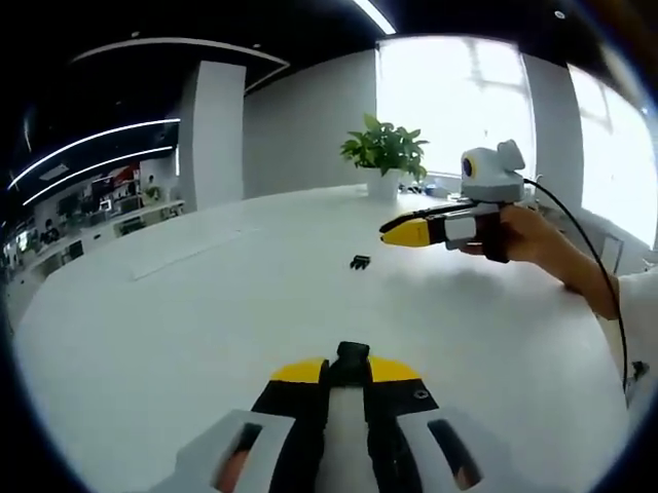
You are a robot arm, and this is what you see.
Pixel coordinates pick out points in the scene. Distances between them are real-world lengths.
Query: how far the point at <260, 176> from the point at <172, 167>
Result: 2.43 meters
Query: how far the white table at <185, 308> from the potted plant at <385, 159>
Result: 0.82 meters
Query: how far the point at <218, 173> from the point at <423, 368>
Result: 2.80 meters
Query: how far the point at <378, 159> from the point at <213, 133>
Result: 2.34 meters
Query: please estimate depth for the potted plant at <385, 159>
Result: 0.78 meters
Query: Is the white table at <185, 308> more in the foreground than the point at <378, 159>?
Result: Yes
Query: The point at <172, 167> is less than 7.4 meters from camera, true?
Result: Yes
Query: Which of these is closer to the viewer: the point at <312, 142> or the point at <423, 368>?
Result: The point at <423, 368>
